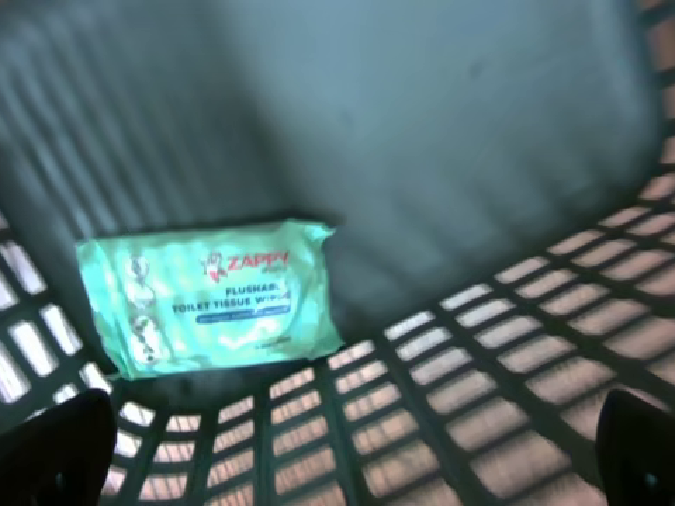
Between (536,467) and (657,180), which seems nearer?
(536,467)

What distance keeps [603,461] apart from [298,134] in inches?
8.55

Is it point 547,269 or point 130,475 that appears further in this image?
point 547,269

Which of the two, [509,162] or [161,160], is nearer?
[161,160]

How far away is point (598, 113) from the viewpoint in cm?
27.2

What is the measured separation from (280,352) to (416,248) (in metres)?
0.102

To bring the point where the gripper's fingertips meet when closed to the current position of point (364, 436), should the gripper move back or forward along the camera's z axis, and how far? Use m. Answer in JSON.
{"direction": "forward", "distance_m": 0.109}

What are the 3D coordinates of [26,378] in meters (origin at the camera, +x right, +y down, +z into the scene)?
(-0.144, 0.058, 0.214)

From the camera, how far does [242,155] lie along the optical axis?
0.850ft

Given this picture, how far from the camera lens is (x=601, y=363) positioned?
0.183 meters

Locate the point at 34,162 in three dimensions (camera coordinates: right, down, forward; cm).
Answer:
(-16.1, -4.8, 24.6)

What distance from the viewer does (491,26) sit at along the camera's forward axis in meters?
0.264

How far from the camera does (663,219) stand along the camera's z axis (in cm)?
24.0

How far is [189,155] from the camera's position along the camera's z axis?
256 millimetres

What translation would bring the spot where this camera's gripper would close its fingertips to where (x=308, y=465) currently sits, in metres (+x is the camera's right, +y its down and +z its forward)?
(-0.014, 0.060, 0.106)

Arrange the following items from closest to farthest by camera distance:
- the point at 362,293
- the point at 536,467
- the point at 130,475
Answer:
the point at 536,467 < the point at 130,475 < the point at 362,293

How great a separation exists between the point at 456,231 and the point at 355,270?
0.222 ft

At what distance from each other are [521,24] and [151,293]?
0.860ft

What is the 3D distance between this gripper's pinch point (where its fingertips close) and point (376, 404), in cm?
13.1

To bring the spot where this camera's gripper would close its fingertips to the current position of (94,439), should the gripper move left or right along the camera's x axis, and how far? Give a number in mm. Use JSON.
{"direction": "left", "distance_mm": 46}

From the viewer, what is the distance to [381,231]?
0.276 meters

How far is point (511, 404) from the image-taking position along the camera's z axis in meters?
0.186

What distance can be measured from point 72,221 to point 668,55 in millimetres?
338

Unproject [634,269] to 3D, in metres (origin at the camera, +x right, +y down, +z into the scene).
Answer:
(0.150, 0.008, 0.224)

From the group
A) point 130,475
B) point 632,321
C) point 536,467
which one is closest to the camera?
point 536,467

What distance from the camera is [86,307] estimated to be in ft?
0.849
